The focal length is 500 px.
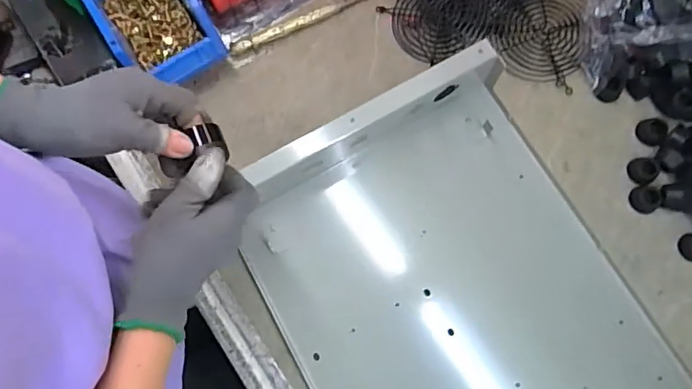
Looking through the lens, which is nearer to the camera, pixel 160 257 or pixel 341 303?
pixel 160 257

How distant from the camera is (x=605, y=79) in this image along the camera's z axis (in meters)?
0.564

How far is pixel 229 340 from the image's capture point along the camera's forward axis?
1.743 ft

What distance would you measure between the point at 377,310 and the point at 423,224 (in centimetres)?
10.3

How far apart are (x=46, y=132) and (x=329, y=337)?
314 millimetres

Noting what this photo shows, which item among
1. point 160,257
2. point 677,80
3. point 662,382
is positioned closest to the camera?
point 160,257

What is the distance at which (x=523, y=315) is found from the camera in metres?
0.513

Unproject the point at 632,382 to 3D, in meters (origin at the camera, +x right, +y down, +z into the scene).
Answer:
(0.280, 0.184, 0.488)

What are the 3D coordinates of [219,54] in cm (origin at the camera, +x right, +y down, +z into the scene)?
(-14.6, -16.1, 57.5)

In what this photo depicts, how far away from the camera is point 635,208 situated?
0.549 m

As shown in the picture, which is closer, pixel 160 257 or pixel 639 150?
pixel 160 257

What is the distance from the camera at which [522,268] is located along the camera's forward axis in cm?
51.9

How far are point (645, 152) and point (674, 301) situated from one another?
0.164m

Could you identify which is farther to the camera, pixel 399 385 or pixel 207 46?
pixel 207 46

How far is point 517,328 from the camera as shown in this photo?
51.0cm

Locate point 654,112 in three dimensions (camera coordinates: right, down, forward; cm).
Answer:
(35.4, -9.4, 57.4)

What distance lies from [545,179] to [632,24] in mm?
194

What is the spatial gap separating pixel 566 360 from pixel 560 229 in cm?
13.2

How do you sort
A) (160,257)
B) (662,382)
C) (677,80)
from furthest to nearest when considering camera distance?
1. (677,80)
2. (662,382)
3. (160,257)

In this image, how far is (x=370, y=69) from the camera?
0.598 metres

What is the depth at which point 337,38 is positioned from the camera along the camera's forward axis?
61.2 centimetres

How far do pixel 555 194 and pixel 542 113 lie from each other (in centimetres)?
10.5

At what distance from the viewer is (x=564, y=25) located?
601mm
